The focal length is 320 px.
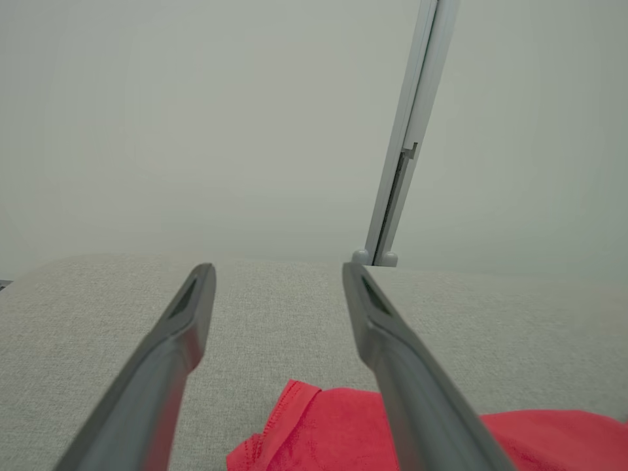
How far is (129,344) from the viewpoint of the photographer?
0.268 metres

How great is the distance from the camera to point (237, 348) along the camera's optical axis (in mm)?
280

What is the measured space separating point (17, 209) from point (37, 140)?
0.603 ft

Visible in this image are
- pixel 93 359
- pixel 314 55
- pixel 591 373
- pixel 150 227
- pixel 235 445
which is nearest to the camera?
pixel 235 445

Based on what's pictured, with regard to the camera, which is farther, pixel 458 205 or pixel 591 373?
pixel 458 205

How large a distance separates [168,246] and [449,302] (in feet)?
2.070

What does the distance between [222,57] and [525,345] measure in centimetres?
66.5

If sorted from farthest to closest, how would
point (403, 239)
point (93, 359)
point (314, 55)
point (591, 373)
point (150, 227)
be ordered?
point (403, 239) → point (150, 227) → point (314, 55) → point (591, 373) → point (93, 359)

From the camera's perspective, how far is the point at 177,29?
58.1 centimetres

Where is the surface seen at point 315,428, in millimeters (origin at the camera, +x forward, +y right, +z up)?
(203, 1, -126)

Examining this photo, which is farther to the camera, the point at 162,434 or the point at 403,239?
the point at 403,239

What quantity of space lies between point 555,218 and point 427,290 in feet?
2.014

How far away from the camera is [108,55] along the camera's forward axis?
0.583m

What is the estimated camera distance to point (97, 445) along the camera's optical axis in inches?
1.92

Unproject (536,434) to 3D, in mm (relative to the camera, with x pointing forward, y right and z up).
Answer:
(221, 155, -139)

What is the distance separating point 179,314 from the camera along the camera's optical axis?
0.081m

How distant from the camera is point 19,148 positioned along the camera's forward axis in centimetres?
62.8

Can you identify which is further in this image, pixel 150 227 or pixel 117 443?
pixel 150 227

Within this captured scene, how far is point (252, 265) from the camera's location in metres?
0.434

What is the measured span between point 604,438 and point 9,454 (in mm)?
403

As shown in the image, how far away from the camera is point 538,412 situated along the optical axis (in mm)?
243

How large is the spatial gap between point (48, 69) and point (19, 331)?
571mm

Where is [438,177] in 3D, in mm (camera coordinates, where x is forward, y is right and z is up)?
(759, 285, 132)
